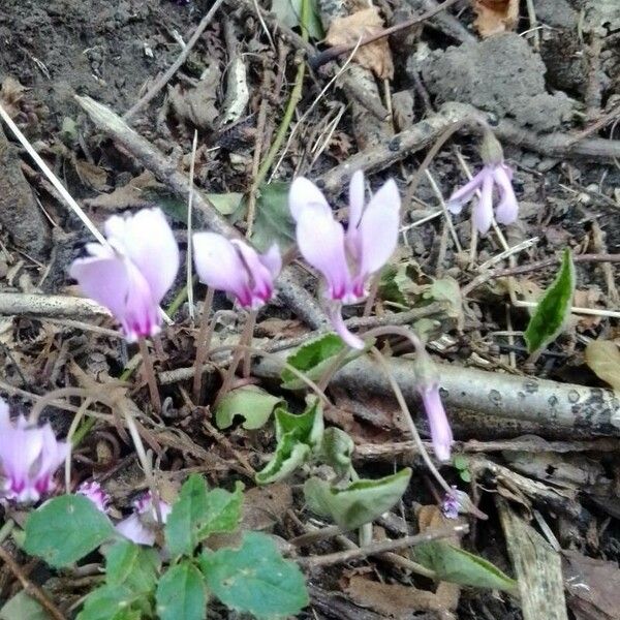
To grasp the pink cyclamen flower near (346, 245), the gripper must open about 29 mm.
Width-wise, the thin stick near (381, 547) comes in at 3 mm.
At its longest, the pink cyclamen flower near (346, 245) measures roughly 51 mm.
